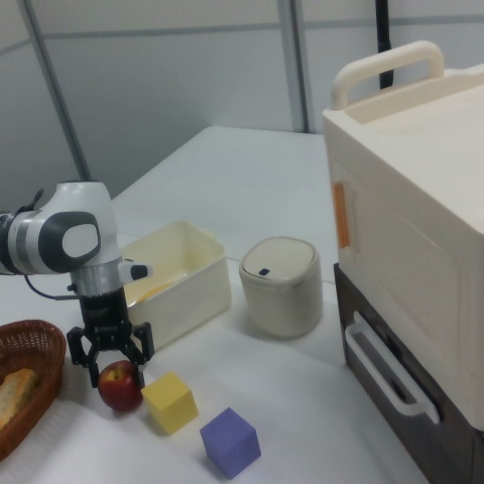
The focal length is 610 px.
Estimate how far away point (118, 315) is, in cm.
98.2
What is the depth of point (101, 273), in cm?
95.2
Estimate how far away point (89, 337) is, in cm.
101.5
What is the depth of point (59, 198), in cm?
91.0
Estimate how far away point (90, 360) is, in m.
1.025
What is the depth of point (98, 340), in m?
1.003
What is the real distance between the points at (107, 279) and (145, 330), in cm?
10.7
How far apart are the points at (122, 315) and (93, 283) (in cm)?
7.6
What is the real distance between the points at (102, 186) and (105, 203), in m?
0.028
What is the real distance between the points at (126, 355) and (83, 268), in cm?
16.4
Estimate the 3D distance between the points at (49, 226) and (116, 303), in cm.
18.6
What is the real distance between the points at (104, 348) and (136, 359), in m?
0.058
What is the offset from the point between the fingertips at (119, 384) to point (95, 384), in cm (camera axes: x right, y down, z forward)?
-4.1, 0.0, -0.1
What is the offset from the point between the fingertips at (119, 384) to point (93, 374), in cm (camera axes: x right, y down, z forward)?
-4.4, -1.8, -0.5
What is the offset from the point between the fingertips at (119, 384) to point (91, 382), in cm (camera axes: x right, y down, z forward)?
-4.9, -0.2, 0.4
